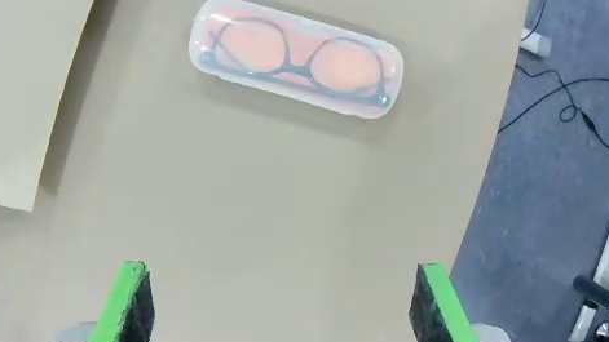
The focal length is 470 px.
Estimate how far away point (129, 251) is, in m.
0.37
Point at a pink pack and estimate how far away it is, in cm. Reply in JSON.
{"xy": [298, 71], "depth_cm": 35.0}
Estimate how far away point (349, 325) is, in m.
0.37
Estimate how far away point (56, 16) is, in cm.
31.8
